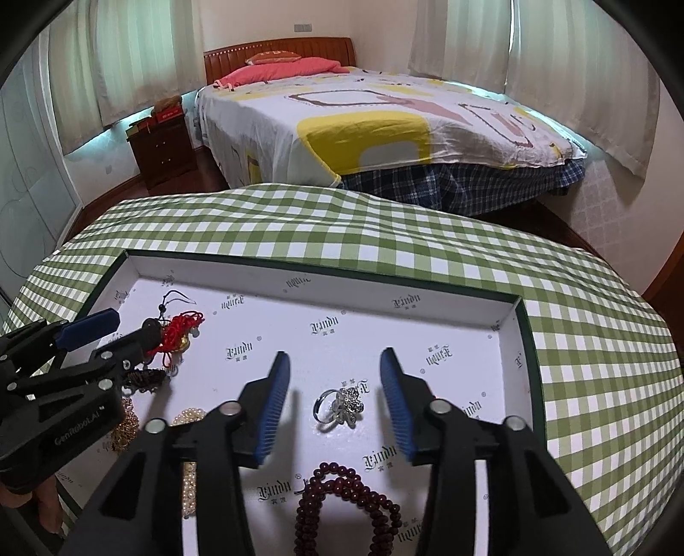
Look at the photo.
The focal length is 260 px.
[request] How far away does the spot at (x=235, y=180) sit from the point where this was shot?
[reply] about 743 mm
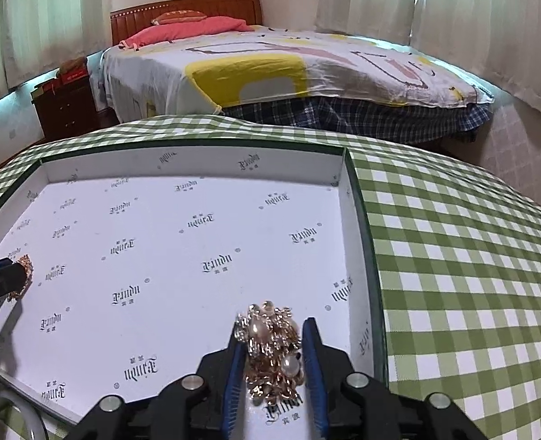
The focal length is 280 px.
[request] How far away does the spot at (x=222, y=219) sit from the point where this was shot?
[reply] about 190 mm
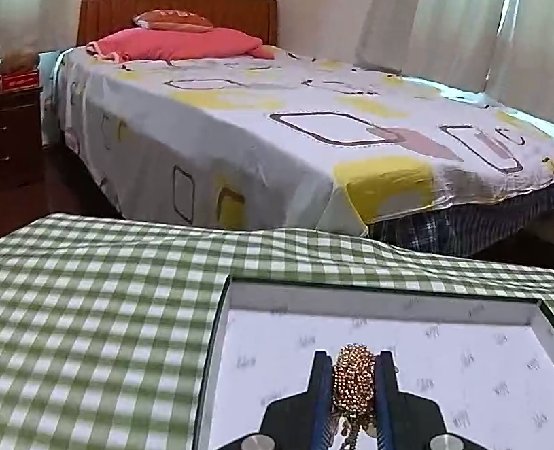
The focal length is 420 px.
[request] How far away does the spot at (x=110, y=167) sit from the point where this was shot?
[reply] about 1260 mm
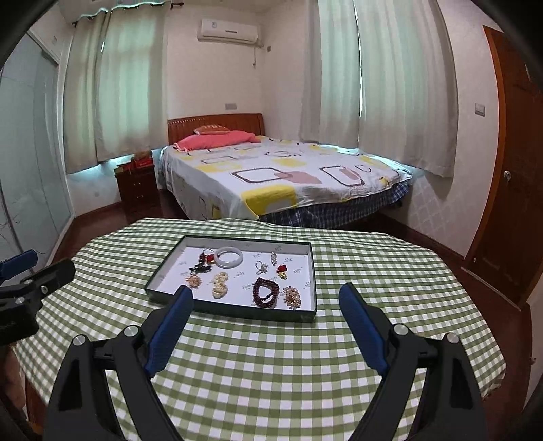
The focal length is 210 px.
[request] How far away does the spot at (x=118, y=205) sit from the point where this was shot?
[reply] about 2114 mm
